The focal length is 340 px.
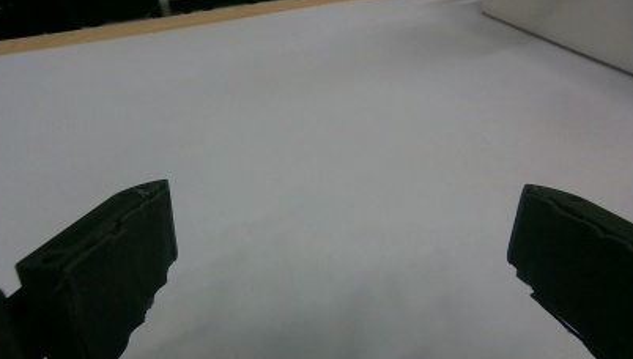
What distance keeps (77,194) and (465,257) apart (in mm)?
218

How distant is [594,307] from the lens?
0.071 m

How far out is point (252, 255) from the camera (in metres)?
0.172

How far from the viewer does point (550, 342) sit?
0.149 meters

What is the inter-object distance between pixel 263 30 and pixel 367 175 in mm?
240

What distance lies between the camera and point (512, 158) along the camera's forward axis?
0.771ft

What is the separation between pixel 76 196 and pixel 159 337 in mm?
106

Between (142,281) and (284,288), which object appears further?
(284,288)

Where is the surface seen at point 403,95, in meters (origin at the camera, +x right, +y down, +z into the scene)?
(0.073, -0.070, 0.287)

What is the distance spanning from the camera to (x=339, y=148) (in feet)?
0.767

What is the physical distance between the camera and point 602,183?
0.222 m

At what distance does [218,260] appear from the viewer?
6.65 inches

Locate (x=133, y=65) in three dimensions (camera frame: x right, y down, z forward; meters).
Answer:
(-0.166, -0.103, 0.305)

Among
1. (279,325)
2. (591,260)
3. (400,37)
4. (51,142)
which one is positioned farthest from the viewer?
(400,37)

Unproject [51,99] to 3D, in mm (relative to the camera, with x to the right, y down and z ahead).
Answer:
(-207, -62, 262)

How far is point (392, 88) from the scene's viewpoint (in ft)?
0.962

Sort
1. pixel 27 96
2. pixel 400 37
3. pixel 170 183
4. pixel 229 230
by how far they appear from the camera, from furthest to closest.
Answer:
1. pixel 400 37
2. pixel 27 96
3. pixel 170 183
4. pixel 229 230

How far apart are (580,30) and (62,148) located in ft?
1.541

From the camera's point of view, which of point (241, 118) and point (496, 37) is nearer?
point (241, 118)

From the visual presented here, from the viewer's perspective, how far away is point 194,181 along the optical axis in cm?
20.6

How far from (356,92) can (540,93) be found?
0.532 ft

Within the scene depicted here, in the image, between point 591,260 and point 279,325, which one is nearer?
point 591,260
